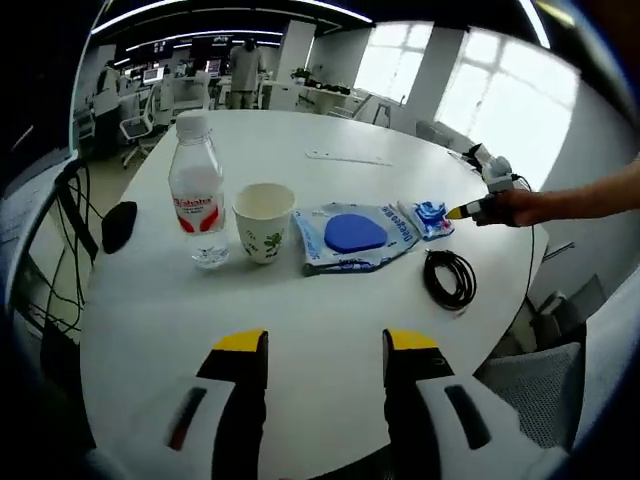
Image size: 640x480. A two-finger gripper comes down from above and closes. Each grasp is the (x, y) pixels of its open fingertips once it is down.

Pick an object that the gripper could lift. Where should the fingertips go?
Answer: [[448, 288], [461, 315]]

